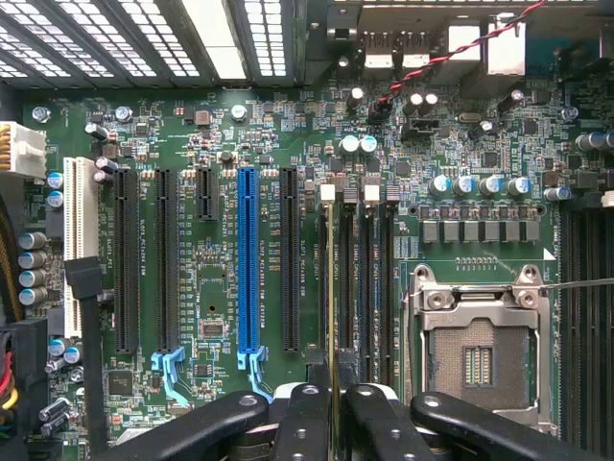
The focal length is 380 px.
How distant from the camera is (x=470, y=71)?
178 millimetres

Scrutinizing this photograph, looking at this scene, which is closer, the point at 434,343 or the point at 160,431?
the point at 160,431

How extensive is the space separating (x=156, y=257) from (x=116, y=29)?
102 millimetres

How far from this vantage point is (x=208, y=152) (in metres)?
0.19

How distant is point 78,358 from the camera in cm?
18.4

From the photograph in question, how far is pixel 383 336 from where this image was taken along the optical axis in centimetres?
19.0

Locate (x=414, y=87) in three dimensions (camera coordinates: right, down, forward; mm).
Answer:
(56, -75, 192)

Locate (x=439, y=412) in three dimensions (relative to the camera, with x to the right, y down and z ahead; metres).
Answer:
(0.034, 0.045, 0.095)

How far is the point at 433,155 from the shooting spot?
0.19 metres

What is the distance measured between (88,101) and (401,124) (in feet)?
0.53

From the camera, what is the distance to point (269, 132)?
193mm

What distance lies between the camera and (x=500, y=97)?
19.3cm

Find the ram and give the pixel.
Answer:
(332, 288)

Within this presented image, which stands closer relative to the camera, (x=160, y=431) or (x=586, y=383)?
(x=160, y=431)

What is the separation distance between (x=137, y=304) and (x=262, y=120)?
0.370 ft

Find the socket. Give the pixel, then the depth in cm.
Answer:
(476,357), 19.1 cm

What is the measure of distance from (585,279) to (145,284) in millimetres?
226

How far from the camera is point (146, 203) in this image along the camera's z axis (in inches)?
7.54
